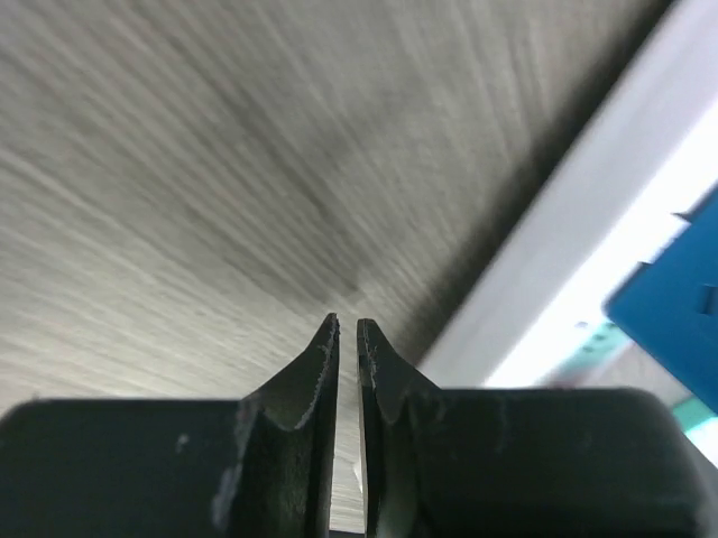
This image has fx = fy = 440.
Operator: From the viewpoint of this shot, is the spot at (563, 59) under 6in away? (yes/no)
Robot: Yes.
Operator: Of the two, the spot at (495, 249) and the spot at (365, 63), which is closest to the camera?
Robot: The spot at (365, 63), by the look of it.
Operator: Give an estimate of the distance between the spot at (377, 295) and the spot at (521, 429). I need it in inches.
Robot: Roughly 5.1in.
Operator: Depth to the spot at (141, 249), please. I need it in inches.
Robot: It's 4.5in away.
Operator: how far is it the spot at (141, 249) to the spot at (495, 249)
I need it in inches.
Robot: About 4.8in.
